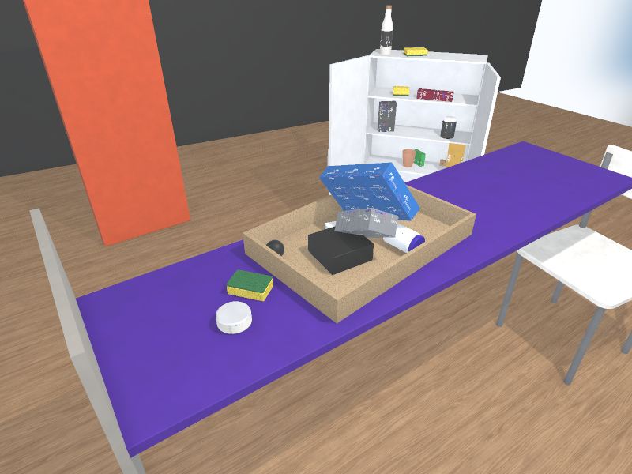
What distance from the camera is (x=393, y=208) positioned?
1.30 m

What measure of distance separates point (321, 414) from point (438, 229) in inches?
34.58

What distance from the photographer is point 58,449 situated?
163.2cm

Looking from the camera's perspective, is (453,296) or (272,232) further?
(453,296)

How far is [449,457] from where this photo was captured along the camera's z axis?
5.232 feet

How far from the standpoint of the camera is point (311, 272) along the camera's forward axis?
4.103 ft

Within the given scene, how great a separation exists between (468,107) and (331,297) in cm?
188.1

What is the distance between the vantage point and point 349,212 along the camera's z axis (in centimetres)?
127.1

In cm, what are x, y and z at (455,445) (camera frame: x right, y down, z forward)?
(51.7, 77.2, 163.5)

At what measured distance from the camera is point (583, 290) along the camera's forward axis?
1664 mm

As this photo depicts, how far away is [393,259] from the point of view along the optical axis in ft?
4.26

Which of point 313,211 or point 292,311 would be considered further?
point 313,211

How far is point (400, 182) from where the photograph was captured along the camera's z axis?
124.7 cm

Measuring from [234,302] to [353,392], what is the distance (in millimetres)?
950

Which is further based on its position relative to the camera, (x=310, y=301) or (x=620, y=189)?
(x=620, y=189)

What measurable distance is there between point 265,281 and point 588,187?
131.8 cm

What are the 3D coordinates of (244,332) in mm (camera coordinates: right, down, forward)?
(-172, 229, 1061)
